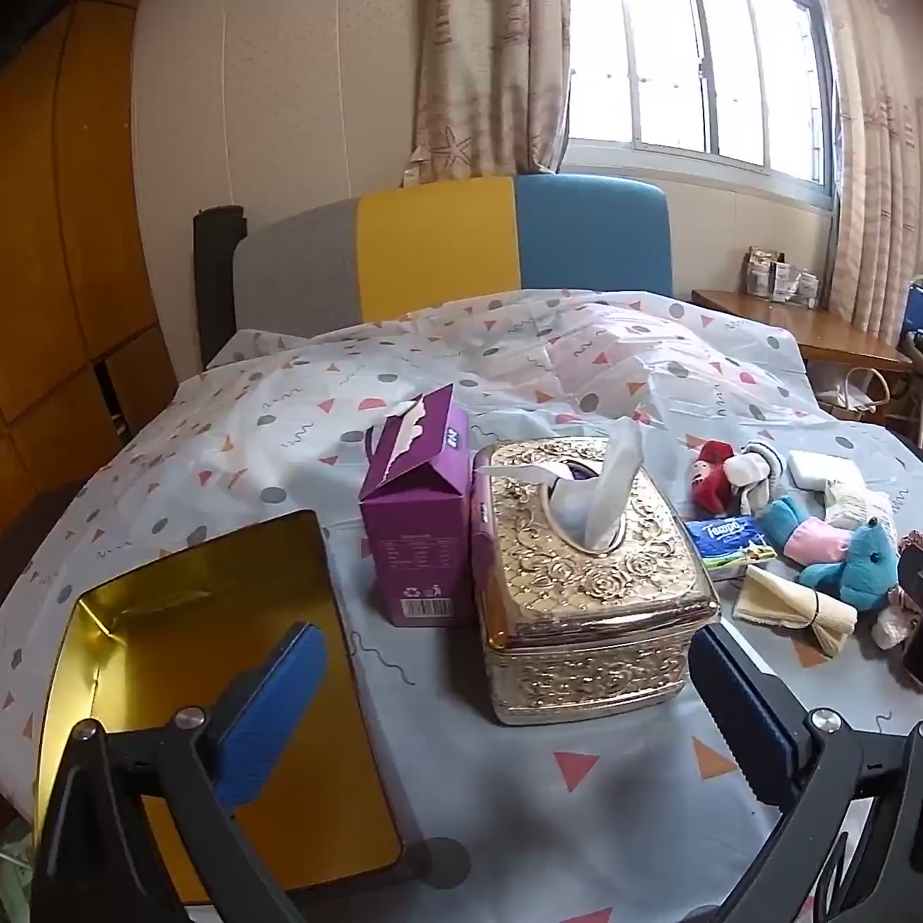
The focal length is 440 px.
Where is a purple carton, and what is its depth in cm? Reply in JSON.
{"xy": [417, 485], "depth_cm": 23.8}
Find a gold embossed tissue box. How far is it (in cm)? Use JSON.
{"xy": [582, 632], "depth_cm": 18.7}
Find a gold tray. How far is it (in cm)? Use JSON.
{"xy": [153, 642], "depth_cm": 27.4}
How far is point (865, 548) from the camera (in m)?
0.263
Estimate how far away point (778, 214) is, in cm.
103.9
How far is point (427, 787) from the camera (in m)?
0.205
